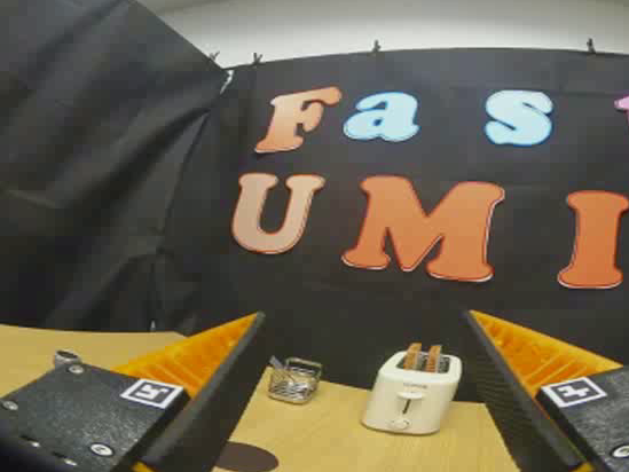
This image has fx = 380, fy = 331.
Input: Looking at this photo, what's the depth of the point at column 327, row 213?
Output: It's roughly 43.3 inches from the lens.
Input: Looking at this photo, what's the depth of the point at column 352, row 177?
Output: It's roughly 42.6 inches from the lens.
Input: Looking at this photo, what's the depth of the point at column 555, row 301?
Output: It's roughly 27.7 inches from the lens.
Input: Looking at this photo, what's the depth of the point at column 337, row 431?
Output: It's roughly 22.7 inches from the lens.
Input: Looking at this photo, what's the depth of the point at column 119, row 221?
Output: It's roughly 49.2 inches from the lens.
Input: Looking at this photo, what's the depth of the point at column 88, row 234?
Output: It's roughly 45.3 inches from the lens.
